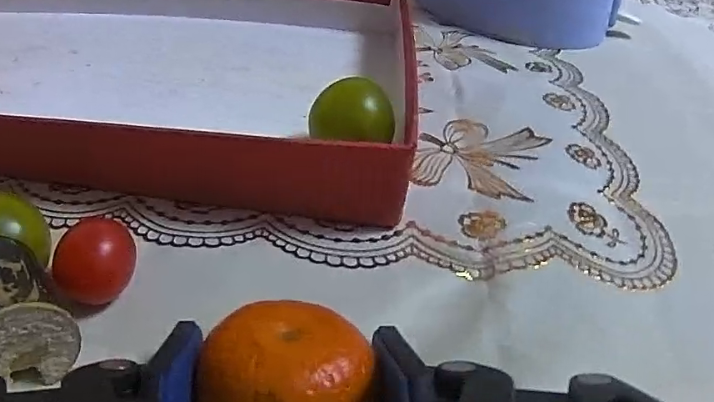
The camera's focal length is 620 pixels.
If a cursor that belongs on the orange near (285,390) sat on the red tomato near (95,255) instead, which way would it be off, left or right?
Left

Which half of a mirrored copy of this photo contains the red tomato near (95,255), left or right?
Right

